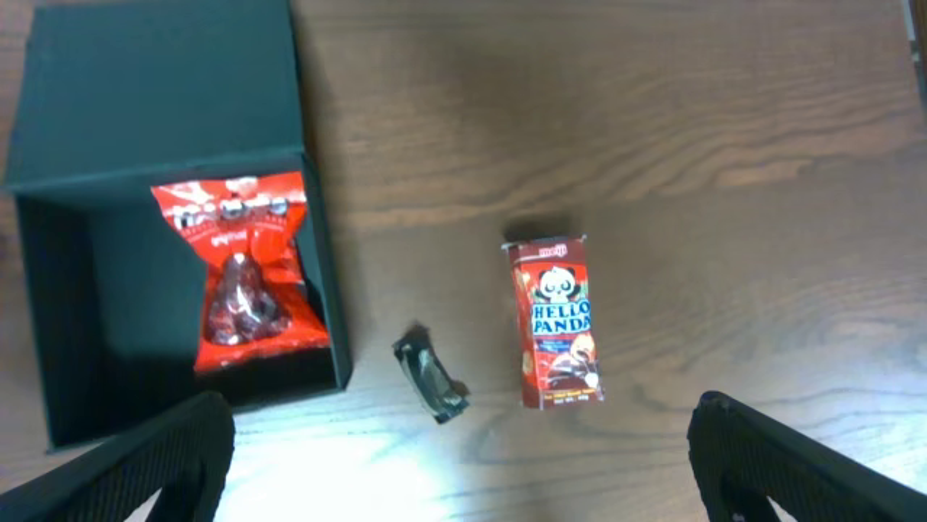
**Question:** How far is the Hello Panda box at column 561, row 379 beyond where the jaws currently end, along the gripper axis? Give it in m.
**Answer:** 0.247 m

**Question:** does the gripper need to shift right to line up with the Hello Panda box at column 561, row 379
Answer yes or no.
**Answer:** yes

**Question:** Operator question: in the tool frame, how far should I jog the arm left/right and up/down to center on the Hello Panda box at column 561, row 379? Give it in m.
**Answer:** right 0.084 m / down 0.186 m

